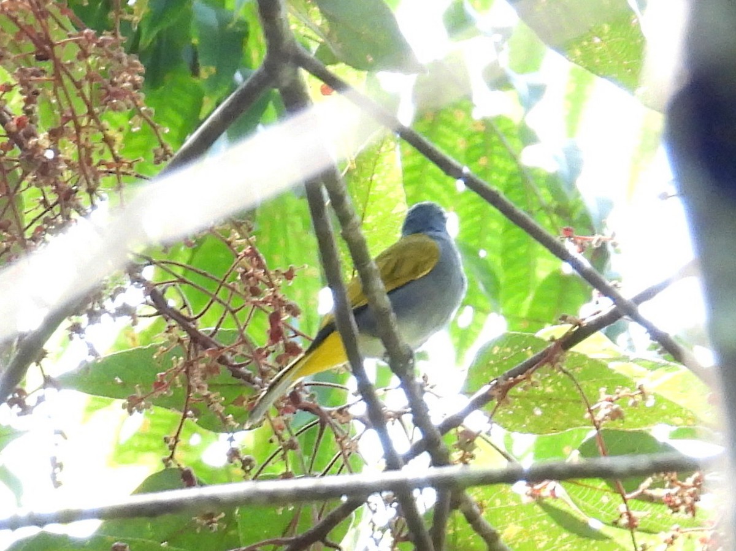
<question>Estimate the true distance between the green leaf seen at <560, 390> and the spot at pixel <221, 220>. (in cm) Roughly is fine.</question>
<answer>19 centimetres</answer>
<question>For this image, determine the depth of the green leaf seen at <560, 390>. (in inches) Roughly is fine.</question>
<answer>26 inches</answer>
